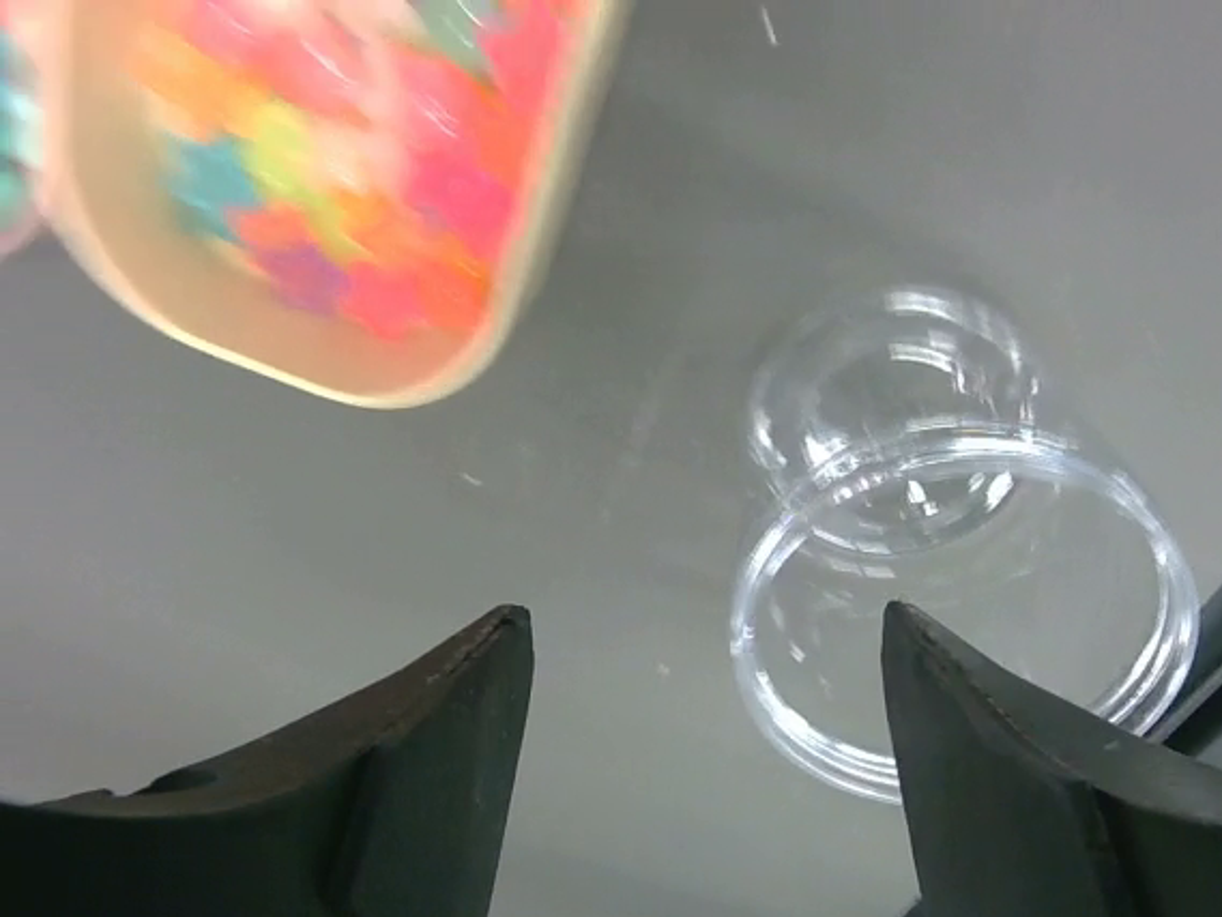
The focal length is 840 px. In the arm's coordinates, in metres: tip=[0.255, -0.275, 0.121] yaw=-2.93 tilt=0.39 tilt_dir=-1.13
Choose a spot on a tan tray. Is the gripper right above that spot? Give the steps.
Tan tray: at (112, 215)
Where the gripper would land: (740, 409)
Gap right in the picture ≈ -0.142 m
Gap up in the picture ≈ 0.060 m
Picture right, in the arm's axes = (cos(yaw), sin(yaw)) = (cos(-2.93), sin(-2.93)) = (-0.978, -0.210)
Picture up, in the arm's axes = (-sin(yaw), cos(yaw)) = (0.210, -0.978)
Move = gap right * picture right + gap up * picture up = -0.142 * (-0.978, -0.210) + 0.060 * (0.210, -0.978) = (0.151, -0.029) m
Goal = tip + move = (0.255, -0.275) + (0.151, -0.029) = (0.406, -0.304) m
Length of the move = sqrt(0.151^2 + (-0.029)^2) = 0.154 m
Lined up (within 0.02 m)? 0.154 >= 0.02, so no
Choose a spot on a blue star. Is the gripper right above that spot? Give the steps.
Blue star: at (211, 183)
Where the gripper would land: (740, 409)
Gap right in the picture ≈ -0.128 m
Gap up in the picture ≈ 0.064 m
Picture right, in the arm's axes = (cos(yaw), sin(yaw)) = (cos(-2.93), sin(-2.93)) = (-0.978, -0.210)
Picture up, in the arm's axes = (-sin(yaw), cos(yaw)) = (0.210, -0.978)
Move = gap right * picture right + gap up * picture up = -0.128 * (-0.978, -0.210) + 0.064 * (0.210, -0.978) = (0.139, -0.036) m
Goal = tip + move = (0.255, -0.275) + (0.139, -0.036) = (0.394, -0.311) m
Length of the move = sqrt(0.139^2 + (-0.036)^2) = 0.144 m
Lined up (within 0.02 m)? 0.144 >= 0.02, so no
